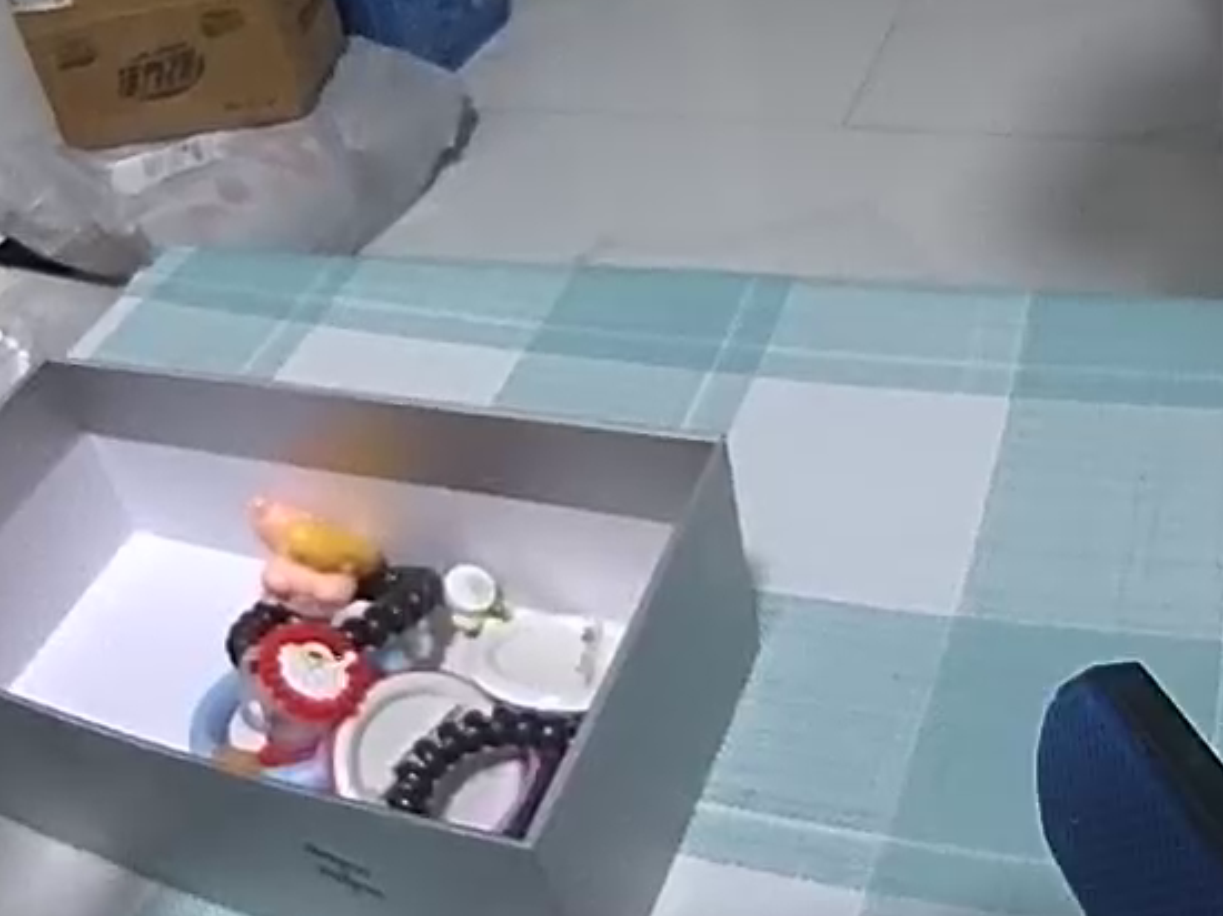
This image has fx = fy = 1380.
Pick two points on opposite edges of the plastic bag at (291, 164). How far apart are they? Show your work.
Real size ≈ 45.4 cm
Edges: (25, 243), (471, 111)
Size in pixels = √((471 − 25)² + (243 − 111)²) = 465 px
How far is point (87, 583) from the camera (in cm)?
35.4
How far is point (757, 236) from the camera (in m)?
1.162
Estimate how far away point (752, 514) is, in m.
0.324
